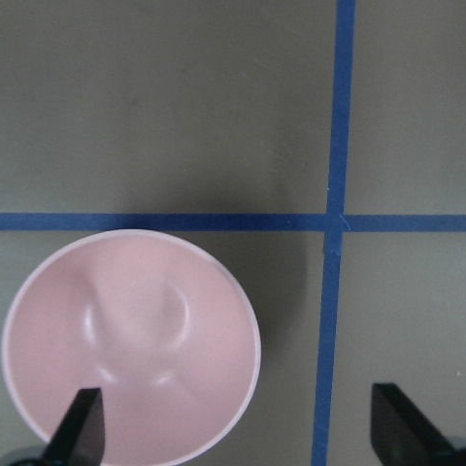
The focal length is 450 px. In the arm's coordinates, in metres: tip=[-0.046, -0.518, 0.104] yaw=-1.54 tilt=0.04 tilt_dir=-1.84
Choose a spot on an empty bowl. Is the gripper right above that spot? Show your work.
Empty bowl: pixel (132, 340)
Going straight down, the gripper lands at: (220, 327)
Offset right in the picture ≈ -0.049 m
Offset up in the picture ≈ -0.013 m
Picture right, in the arm's axes = (cos(yaw), sin(yaw)) = (cos(-1.54), sin(-1.54)) = (0.031, -1.000)
Picture up, in the arm's axes = (-sin(yaw), cos(yaw)) = (1.000, 0.031)
Move = offset right × picture right + offset up × picture up = -0.049 × (0.031, -1.000) + (-0.013) × (1.000, 0.031) = (-0.015, 0.049) m
Goal = tip + move = (-0.046, -0.518) + (-0.015, 0.049) = (-0.061, -0.469) m
Distance to move = √((-0.015)² + 0.049²) = 0.051 m
Lined up (within 0.02 m)? 0.051 ≥ 0.02, so no
